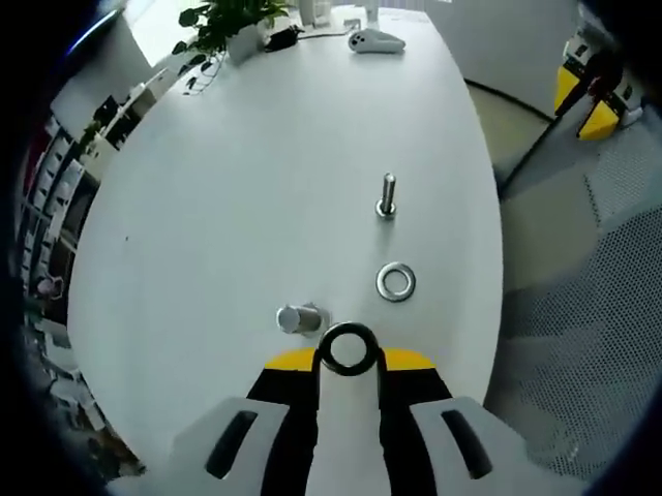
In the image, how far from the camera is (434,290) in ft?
0.631

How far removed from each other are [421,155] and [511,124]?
190.4 centimetres

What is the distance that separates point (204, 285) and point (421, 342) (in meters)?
0.243

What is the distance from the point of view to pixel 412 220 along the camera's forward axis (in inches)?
8.48

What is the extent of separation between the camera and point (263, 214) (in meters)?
0.237

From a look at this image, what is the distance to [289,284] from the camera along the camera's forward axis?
0.209 metres

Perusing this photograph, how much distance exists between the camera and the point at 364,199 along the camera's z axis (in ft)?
0.748

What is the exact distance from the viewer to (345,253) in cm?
21.2

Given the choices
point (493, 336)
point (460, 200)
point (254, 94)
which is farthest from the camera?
point (254, 94)

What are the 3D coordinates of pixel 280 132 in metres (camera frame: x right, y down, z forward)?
(-0.094, -0.176, 0.280)

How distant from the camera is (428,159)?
0.237 meters

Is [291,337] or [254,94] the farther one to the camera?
[254,94]

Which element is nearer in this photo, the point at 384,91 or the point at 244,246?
the point at 244,246

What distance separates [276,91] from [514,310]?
1.701ft

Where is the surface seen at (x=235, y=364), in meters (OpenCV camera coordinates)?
(-0.115, 0.119, 0.189)

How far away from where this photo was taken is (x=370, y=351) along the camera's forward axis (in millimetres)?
120

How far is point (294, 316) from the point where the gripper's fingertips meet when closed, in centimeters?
3.1

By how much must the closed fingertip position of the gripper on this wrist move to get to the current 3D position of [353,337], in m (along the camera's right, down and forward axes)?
(0.011, 0.027, 0.064)

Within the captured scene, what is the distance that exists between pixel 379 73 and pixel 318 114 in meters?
0.180

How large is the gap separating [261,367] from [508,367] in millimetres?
259

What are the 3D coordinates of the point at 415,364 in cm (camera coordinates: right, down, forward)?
(3.2, 5.0, 8.5)

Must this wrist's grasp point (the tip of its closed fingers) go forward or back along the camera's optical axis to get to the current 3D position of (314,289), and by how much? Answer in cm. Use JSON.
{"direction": "forward", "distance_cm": 8.1}

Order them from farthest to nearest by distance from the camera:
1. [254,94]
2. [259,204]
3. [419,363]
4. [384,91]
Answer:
[254,94] → [384,91] → [259,204] → [419,363]

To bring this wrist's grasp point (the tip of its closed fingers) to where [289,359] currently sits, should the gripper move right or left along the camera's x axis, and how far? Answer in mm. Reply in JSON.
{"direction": "left", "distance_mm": 24}

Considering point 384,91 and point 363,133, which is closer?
point 363,133

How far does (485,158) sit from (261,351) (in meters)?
0.358

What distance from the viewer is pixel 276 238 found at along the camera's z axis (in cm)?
22.6
